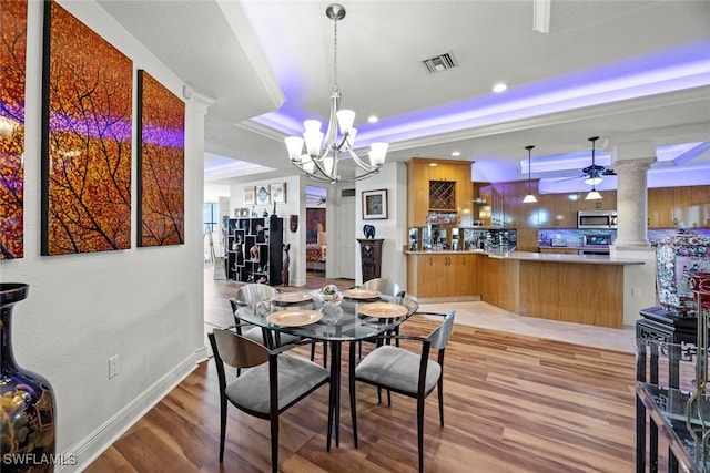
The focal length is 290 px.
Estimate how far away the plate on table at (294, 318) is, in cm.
182.7
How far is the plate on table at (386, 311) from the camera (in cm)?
199.8
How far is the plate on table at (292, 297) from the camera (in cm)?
235.6
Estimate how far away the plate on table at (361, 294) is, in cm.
246.1
